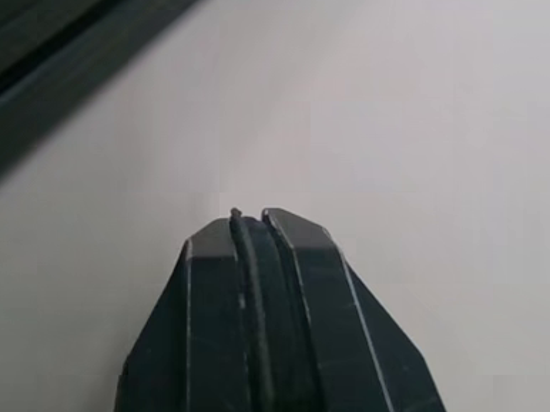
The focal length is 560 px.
Please tell me the depth of the spot at (131, 161) as seen from the camera. [inches] -> 5.2
How far is the spot at (195, 253) from where the picture was taken (inches)? -> 2.9
For my depth test, please say which of the spot at (309, 225) and the spot at (160, 70) is the farther object. -> spot at (160, 70)
What's the distance from my viewpoint to the spot at (271, 338) (inches)? -> 2.5
Depth of the spot at (203, 109) from the viewer (inches)? -> 5.7
